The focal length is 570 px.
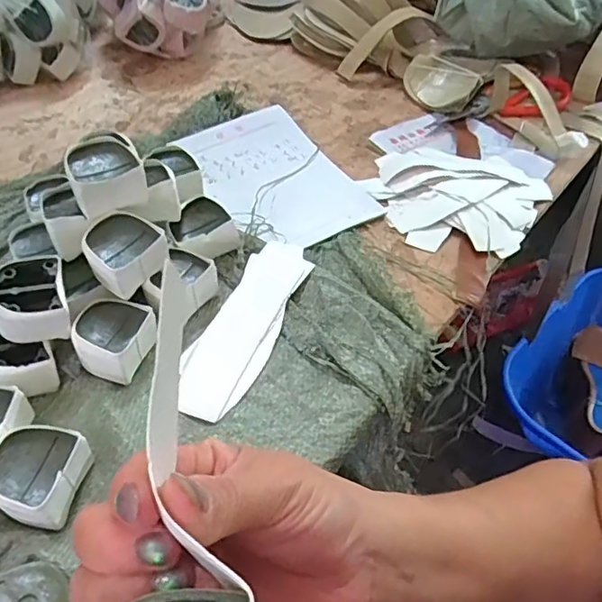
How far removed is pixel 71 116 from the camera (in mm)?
592

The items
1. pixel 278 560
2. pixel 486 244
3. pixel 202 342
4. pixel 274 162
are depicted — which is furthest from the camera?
pixel 274 162

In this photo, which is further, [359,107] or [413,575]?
[359,107]

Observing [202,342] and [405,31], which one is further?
[405,31]

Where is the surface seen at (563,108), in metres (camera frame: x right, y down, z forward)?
(0.290, -0.213, 0.629)

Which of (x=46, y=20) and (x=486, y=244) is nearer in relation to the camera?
(x=486, y=244)

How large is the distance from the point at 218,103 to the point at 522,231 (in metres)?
0.32

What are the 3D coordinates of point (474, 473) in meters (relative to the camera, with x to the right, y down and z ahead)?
(0.335, 0.333, 1.099)

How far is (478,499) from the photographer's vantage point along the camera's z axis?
31.1cm

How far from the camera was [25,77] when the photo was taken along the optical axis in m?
0.62

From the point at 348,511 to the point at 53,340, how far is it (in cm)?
23.6

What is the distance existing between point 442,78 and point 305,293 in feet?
1.16

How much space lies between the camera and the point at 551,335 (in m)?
1.21

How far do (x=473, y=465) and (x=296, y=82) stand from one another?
0.80 meters

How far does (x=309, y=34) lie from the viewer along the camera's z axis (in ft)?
2.25

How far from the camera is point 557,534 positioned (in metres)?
0.30

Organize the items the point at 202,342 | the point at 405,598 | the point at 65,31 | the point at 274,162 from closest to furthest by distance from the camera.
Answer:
the point at 405,598
the point at 202,342
the point at 274,162
the point at 65,31

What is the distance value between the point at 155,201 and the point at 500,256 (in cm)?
28.5

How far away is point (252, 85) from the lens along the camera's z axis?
651mm

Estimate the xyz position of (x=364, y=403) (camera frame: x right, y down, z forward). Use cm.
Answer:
(4.2, 6.8, 37.6)

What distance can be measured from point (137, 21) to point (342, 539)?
1.953ft

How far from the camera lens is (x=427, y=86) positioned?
63.5cm

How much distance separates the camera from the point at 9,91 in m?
0.61
